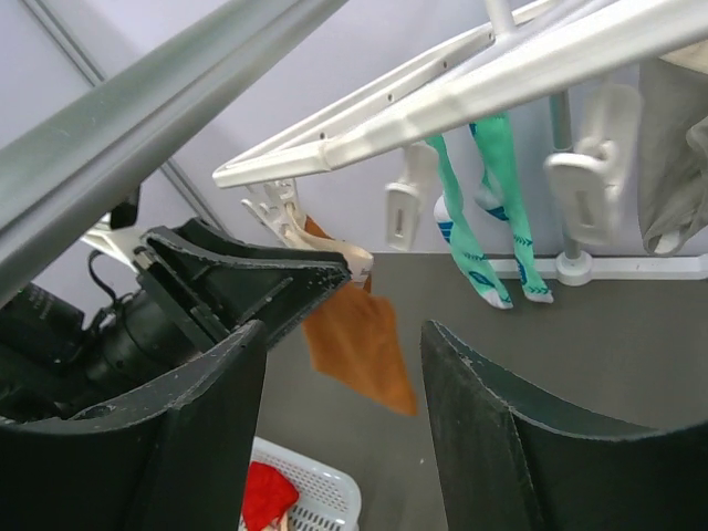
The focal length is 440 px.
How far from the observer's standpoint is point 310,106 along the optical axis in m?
0.710

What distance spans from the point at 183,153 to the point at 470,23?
64.7 cm

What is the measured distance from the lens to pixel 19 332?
24.3 cm

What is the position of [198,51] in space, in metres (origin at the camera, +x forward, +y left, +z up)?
(0.115, 0.041, 0.058)

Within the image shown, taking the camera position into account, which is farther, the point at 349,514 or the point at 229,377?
the point at 349,514

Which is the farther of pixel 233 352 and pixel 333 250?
pixel 333 250

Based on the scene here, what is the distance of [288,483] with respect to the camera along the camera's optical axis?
60.1cm

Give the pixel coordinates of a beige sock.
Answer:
[669,167]

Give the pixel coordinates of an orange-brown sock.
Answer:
(361, 343)

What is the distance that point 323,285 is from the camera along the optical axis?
0.889ft

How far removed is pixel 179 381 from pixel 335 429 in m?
0.649

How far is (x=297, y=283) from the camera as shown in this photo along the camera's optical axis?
26.8 centimetres

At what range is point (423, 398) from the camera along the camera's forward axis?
0.673m

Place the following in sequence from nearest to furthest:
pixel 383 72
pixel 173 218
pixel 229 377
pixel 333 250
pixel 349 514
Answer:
pixel 229 377, pixel 333 250, pixel 349 514, pixel 383 72, pixel 173 218

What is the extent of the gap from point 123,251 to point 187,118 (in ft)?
0.530

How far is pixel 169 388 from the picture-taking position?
87 millimetres

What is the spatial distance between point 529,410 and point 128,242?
24.0 centimetres

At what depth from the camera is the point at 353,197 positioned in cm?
83.6

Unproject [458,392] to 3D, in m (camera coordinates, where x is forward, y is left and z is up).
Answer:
(0.099, -0.024, -0.028)
